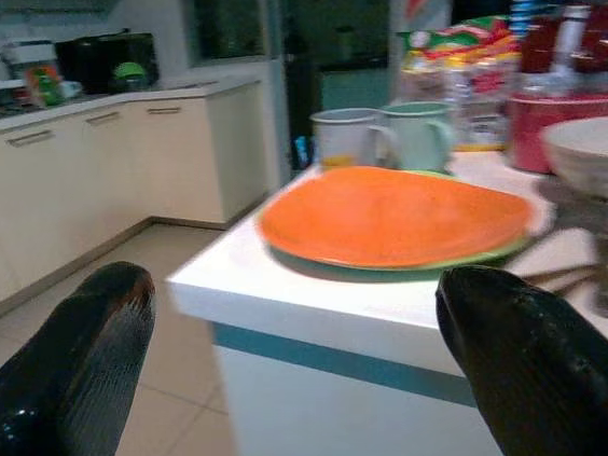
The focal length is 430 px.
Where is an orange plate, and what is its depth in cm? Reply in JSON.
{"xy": [367, 217], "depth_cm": 42.3}
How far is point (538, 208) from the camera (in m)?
0.422
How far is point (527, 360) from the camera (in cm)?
6.9
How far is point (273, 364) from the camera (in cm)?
38.3
